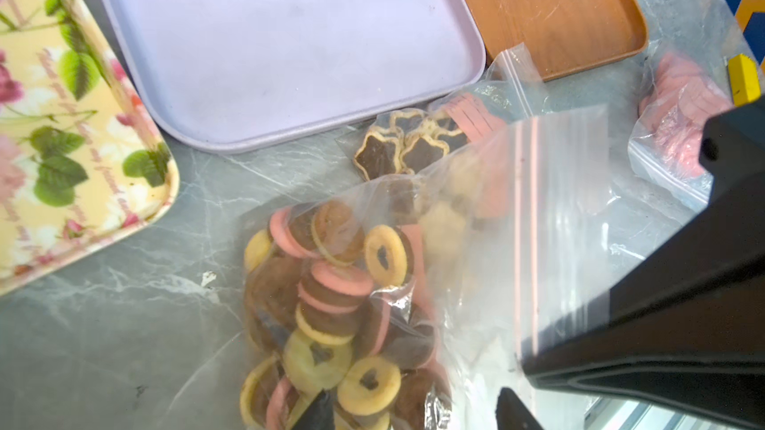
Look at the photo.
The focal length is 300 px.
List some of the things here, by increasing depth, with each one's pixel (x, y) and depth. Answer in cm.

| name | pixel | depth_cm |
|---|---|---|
| round cookie | [256, 390] | 13.4 |
| round cookie | [289, 228] | 14.4 |
| round cookie | [258, 247] | 14.7 |
| clear ziplock cookie bag | [408, 140] | 18.5 |
| bag of pink items | [665, 141] | 28.1 |
| yellow block | [742, 71] | 37.8 |

